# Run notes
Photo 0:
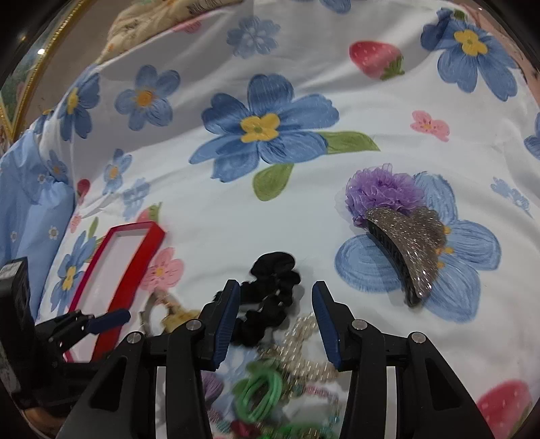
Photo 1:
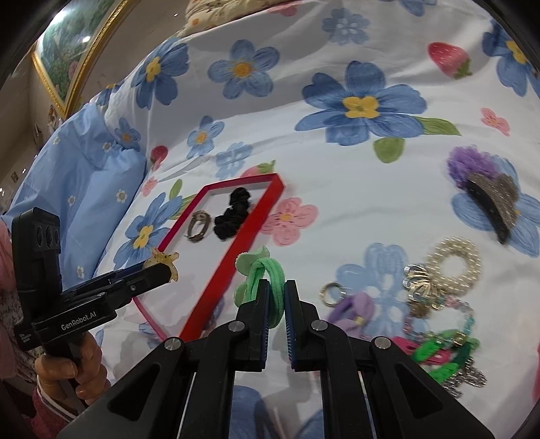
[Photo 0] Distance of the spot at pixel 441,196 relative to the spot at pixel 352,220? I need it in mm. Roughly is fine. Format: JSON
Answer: {"value_mm": 114}
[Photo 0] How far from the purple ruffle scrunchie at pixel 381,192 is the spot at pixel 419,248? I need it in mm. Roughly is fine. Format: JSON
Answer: {"value_mm": 68}
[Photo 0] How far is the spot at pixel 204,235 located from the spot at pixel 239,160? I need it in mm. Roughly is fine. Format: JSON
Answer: {"value_mm": 141}
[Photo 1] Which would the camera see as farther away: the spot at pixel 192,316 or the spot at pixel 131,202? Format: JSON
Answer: {"value": "spot at pixel 131,202"}
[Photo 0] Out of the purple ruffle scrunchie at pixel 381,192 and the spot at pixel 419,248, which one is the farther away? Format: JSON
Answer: {"value": "purple ruffle scrunchie at pixel 381,192"}
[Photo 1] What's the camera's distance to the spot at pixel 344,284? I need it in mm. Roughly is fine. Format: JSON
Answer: {"value_mm": 189}
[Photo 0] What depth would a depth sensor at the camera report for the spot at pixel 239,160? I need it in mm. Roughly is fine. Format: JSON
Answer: {"value_mm": 316}
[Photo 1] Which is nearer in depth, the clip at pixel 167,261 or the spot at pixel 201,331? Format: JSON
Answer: {"value": "clip at pixel 167,261"}
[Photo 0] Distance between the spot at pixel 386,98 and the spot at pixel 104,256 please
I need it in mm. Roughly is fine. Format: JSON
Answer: {"value_mm": 648}
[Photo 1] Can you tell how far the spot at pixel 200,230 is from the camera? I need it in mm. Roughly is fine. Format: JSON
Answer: {"value_mm": 374}
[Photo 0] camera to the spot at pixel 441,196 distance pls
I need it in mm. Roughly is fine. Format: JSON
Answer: {"value_mm": 175}
